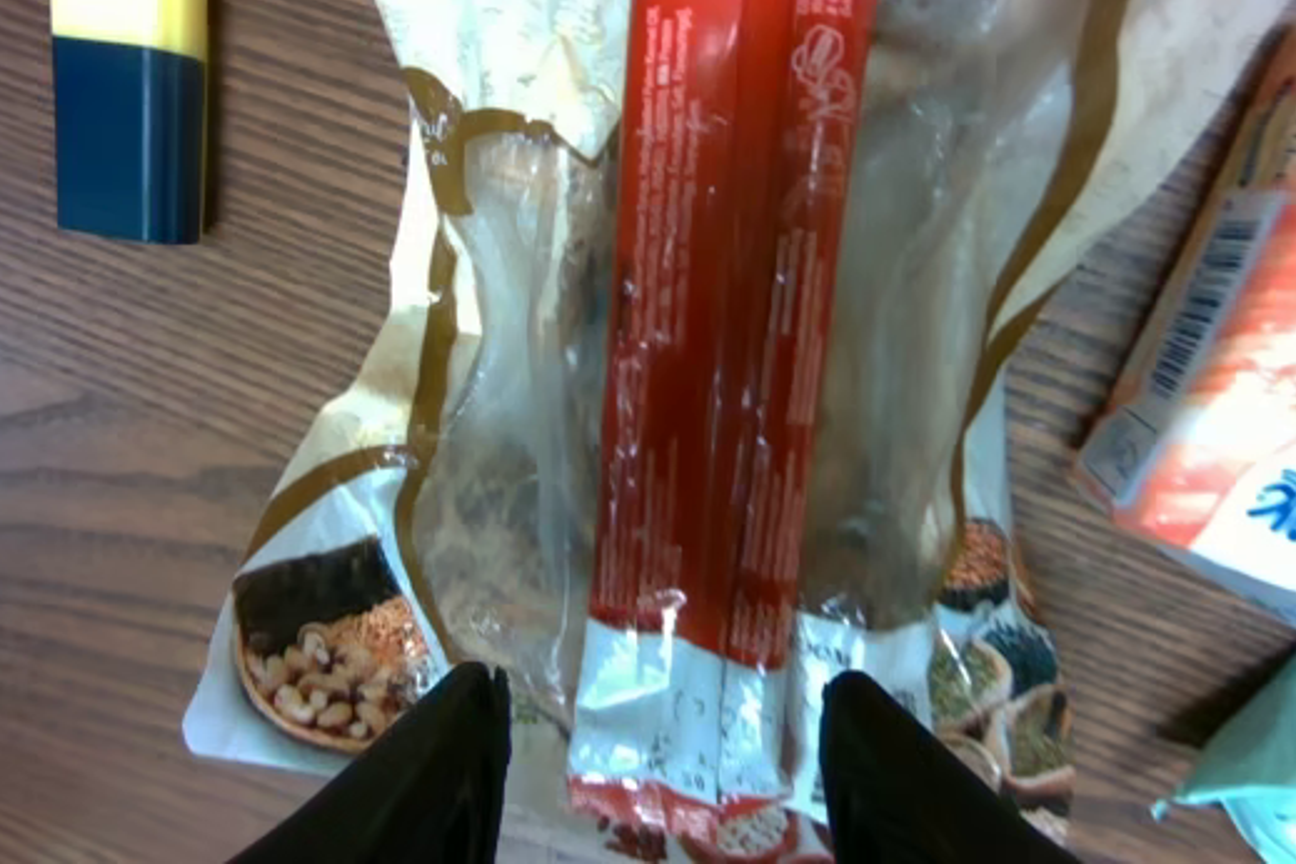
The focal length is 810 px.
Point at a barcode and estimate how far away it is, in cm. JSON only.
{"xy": [1229, 253], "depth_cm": 10.8}
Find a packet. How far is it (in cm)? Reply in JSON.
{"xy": [1279, 453], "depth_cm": 10.5}
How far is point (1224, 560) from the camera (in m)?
0.109
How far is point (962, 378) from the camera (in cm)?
11.0
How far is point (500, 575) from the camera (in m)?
0.123
